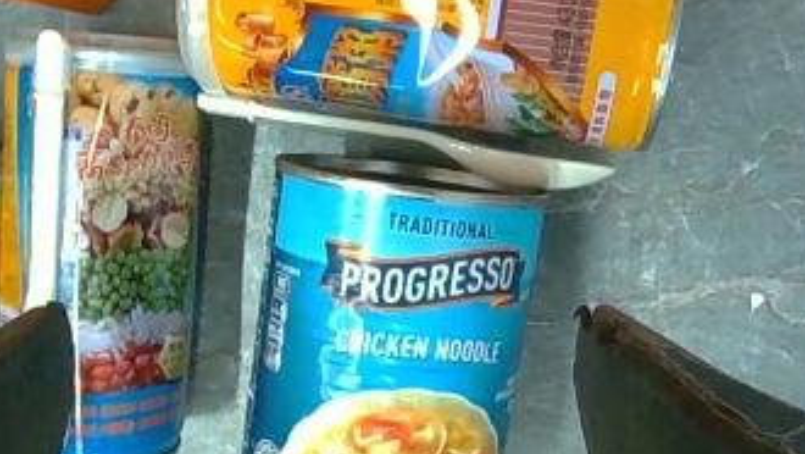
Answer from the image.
If a scanner read this picture from top to bottom, which of the orange-yellow can near (518,28) or the blue-labelled can near (132,120) would get scanned first?
The orange-yellow can.
If you index the photo as a matrix with rows counted from the top, does the orange-yellow can near (518,28) sit in an earlier row than the blue-labelled can near (132,120)?
Yes.
Which of the blue-labelled can near (132,120) or the orange-yellow can near (518,28) would a right-to-left scan of the image pass over second?
The blue-labelled can.
Horizontally in the camera view, the space between the blue-labelled can near (132,120) and the orange-yellow can near (518,28) lies on which side of the blue-labelled can near (132,120), left or right?
Right.
